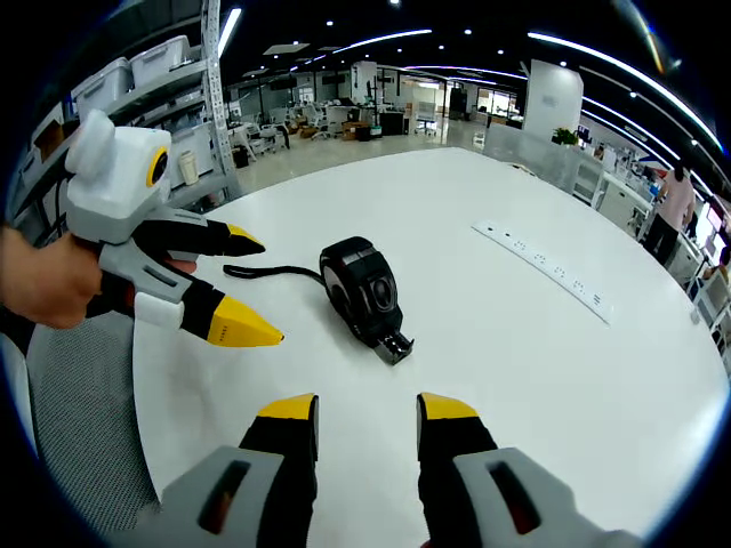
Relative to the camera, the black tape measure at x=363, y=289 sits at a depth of 7.6 inches.
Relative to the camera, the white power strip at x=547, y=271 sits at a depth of 12.2 inches.
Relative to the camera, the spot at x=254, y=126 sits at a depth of 147.0 inches.
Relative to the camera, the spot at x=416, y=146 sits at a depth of 148.2 inches.
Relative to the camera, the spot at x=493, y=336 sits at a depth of 9.2 inches.
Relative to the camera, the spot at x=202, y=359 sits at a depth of 8.3 inches.
